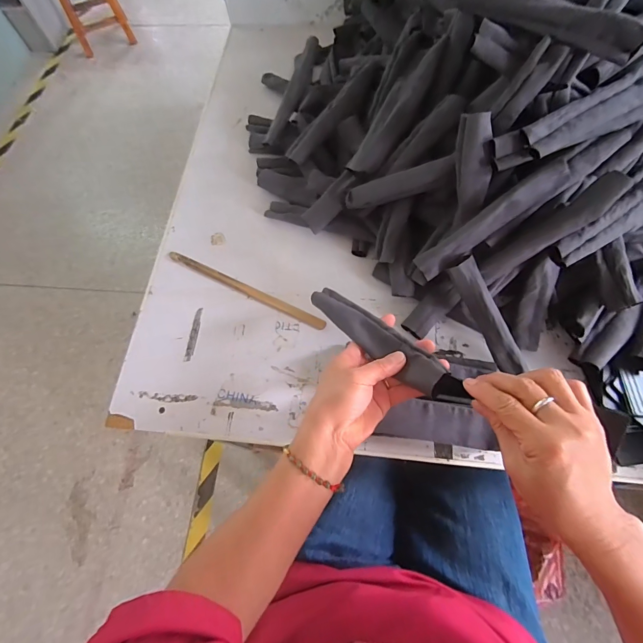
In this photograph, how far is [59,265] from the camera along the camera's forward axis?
1537 mm

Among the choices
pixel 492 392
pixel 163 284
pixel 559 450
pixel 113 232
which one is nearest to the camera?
pixel 559 450

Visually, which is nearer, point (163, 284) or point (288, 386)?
point (288, 386)

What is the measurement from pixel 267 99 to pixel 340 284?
44.5cm

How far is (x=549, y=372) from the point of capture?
11.75 inches

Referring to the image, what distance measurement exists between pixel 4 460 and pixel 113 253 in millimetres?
873

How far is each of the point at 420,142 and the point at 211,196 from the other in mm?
352

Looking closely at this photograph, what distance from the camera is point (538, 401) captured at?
28.8cm

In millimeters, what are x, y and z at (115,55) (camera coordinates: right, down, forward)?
(-1167, -1509, 2049)

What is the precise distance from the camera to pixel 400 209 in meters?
0.497

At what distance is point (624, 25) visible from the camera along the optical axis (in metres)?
0.348

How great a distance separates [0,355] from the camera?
1.363m

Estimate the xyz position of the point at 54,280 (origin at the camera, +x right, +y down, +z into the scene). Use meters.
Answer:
(-1.104, -0.171, 1.496)

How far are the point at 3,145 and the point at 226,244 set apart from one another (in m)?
1.962

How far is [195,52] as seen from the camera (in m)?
2.197

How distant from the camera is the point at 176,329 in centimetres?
52.4

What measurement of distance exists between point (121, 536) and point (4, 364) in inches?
30.75

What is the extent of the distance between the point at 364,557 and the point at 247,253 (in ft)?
1.460

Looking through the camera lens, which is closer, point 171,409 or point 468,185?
point 468,185

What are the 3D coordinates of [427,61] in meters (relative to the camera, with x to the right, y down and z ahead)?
(0.135, -0.331, 0.459)

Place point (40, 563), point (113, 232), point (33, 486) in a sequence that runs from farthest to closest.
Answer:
point (113, 232), point (33, 486), point (40, 563)

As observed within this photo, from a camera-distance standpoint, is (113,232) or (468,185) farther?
(113,232)

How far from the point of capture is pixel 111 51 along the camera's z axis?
2.078m
